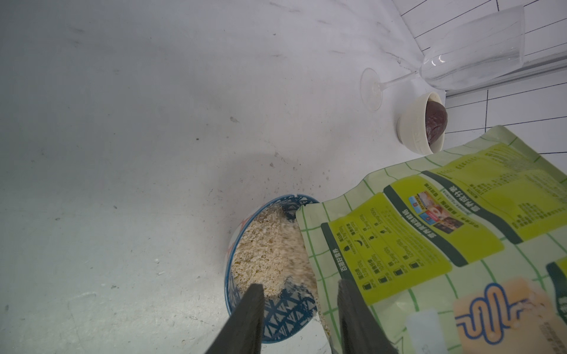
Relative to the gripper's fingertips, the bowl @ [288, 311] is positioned 1 millimeter to the left, 107 millimeters down and 53 millimeters forward.
